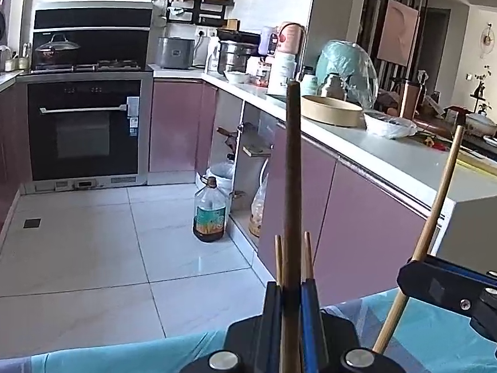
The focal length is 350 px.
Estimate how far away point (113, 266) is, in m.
1.503
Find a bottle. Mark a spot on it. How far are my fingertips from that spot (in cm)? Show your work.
Where the fingertips would meet: at (288, 292), depth ≈ 13.1 cm
Bottle: at (209, 220), depth ≈ 180.1 cm
Ahead = object depth − fingertip depth = 180.1 − 13.1 = 167.0 cm
Right of the fingertips ≈ -41.3 cm
Down from the fingertips ≈ 6.6 cm
Distance = √(ahead² + right² + down²) = √(167.0² + (-41.3)² + 6.6²) = 172.2 cm
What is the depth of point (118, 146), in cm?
208.2
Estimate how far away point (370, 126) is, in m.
1.102
